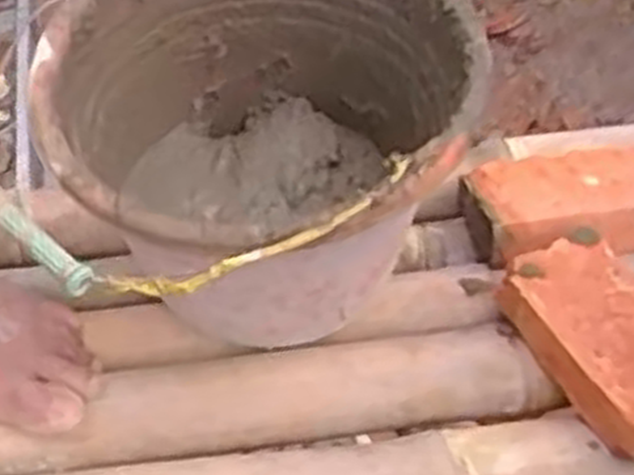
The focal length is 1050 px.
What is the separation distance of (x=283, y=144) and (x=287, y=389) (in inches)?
7.54

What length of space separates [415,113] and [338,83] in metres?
0.076

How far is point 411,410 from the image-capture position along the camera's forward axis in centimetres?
72.7

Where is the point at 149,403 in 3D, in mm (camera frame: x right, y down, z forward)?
(-113, 113, 707)

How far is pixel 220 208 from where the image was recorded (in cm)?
76.7

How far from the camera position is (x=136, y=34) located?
761mm

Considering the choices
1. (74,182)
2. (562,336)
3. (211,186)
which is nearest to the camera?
(74,182)

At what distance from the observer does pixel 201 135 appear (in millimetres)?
825

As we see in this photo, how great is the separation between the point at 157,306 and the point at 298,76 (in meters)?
0.210

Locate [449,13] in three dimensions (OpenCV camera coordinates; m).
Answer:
(0.089, -0.149, 0.702)

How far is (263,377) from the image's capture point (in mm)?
736

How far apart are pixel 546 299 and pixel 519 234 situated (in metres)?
0.096

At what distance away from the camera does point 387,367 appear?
0.745m

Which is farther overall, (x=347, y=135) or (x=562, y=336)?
(x=347, y=135)

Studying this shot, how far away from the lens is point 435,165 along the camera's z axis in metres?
0.594

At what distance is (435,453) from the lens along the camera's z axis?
2.267 ft

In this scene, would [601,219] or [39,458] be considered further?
[601,219]

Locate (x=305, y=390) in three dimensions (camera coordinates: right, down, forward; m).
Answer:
(-0.008, 0.108, 0.734)

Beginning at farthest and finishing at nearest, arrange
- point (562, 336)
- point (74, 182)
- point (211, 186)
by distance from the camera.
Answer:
point (211, 186), point (562, 336), point (74, 182)

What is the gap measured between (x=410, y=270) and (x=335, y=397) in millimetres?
146

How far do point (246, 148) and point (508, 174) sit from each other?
21.1cm

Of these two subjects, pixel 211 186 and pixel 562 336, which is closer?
pixel 562 336

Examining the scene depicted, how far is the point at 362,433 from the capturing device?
71.6 centimetres
